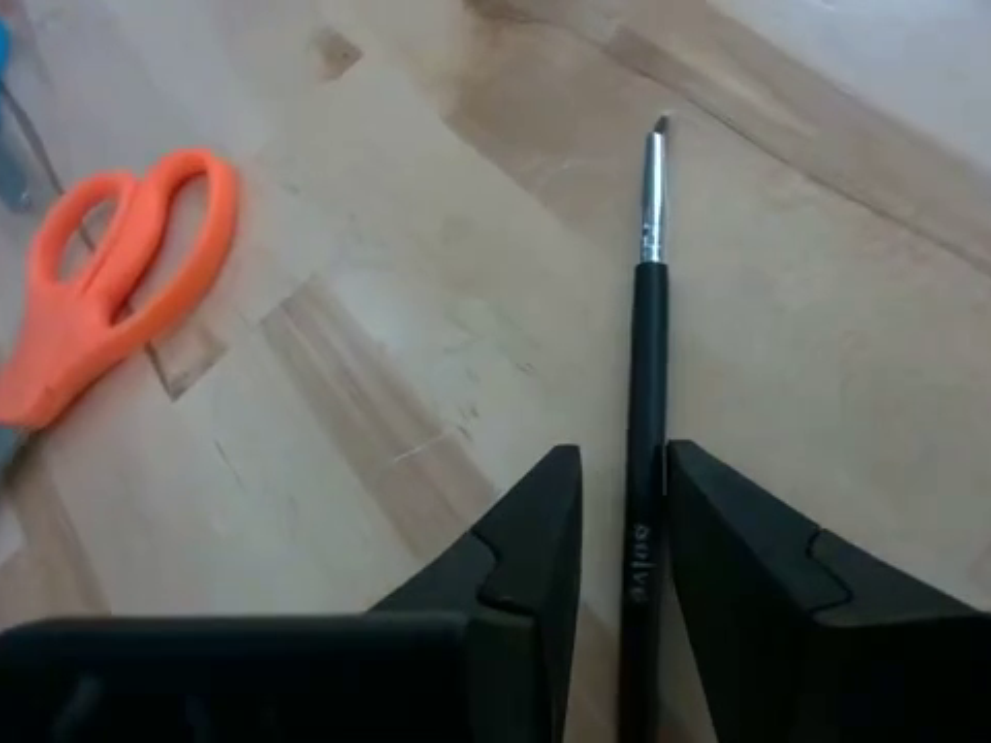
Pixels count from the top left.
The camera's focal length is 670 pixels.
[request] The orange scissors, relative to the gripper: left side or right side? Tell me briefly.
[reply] Measured against the claw, the orange scissors lie left.
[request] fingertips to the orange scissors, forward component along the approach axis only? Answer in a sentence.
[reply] The remaining forward travel before the fingers are even with the orange scissors is 0.052 m.
